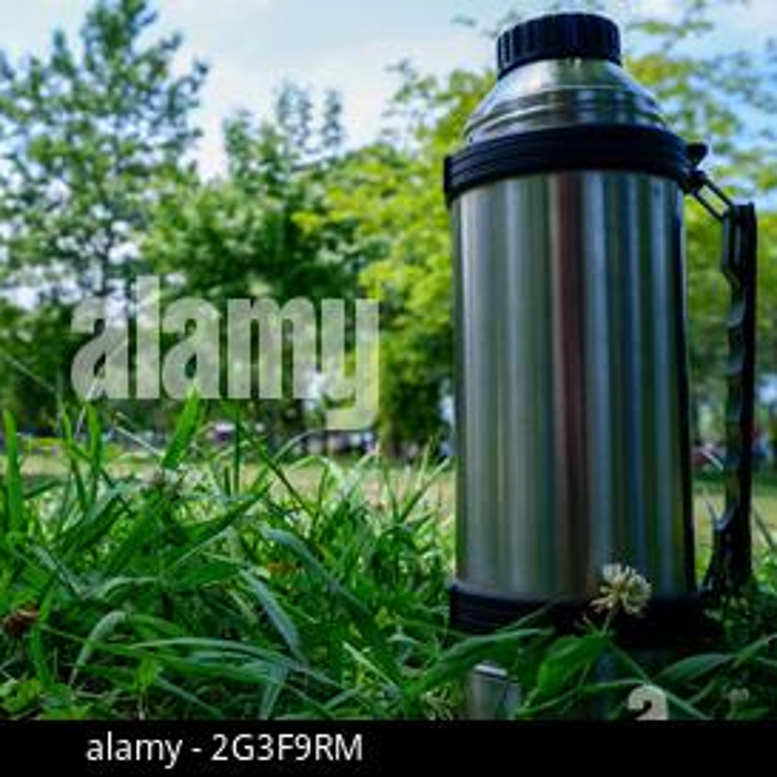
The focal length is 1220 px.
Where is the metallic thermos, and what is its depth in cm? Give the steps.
Position in the image: (584, 351)
Opposite edges: (573, 15), (590, 613)
Size in the image = √((590 - 573)² + (613 - 15)²) = 598 px
Physical size ≈ 26.1 cm
Depth = focal length × physical size / size in the image = 1220 × 26.1 / 598 = 53.2 cm
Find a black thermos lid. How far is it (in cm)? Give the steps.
Position in the image: (559, 41)
Opposite edges: (496, 46), (619, 35)
Size in the image = √((619 - 496)² + (46 - 35)²) = 123 px
Physical size ≈ 5.5 cm
Depth = focal length × physical size / size in the image = 1220 × 5.5 / 123 = 54.6 cm
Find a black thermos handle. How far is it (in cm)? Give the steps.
Position in the image: (741, 391)
Opposite edges: (701, 146), (735, 590)
Size in the image = √((735 - 701)² + (590 - 146)²) = 445 px
Physical size ≈ 21.6 cm
Depth = focal length × physical size / size in the image = 1220 × 21.6 / 445 = 59.2 cm
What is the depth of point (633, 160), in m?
0.530
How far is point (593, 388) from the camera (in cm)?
52.7
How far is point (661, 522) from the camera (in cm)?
53.8
